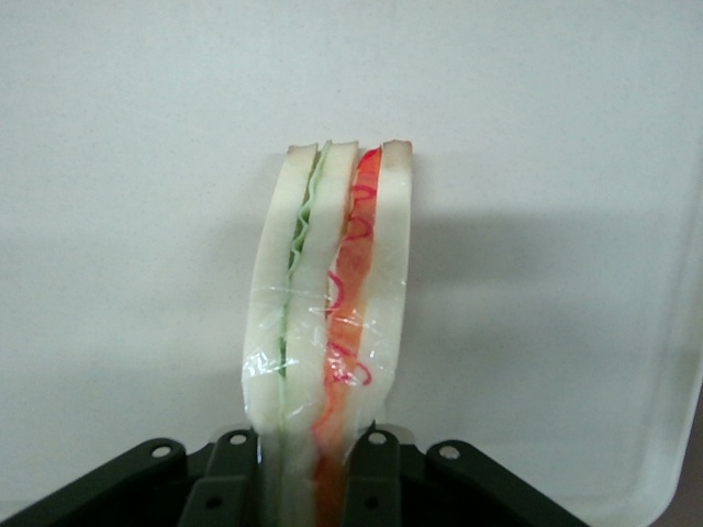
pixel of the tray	(548, 165)
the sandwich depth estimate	12.0 centimetres
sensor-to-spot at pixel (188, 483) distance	10.6 centimetres
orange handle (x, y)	no orange handle in view
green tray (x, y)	no green tray in view
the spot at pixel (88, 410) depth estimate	20.3 centimetres
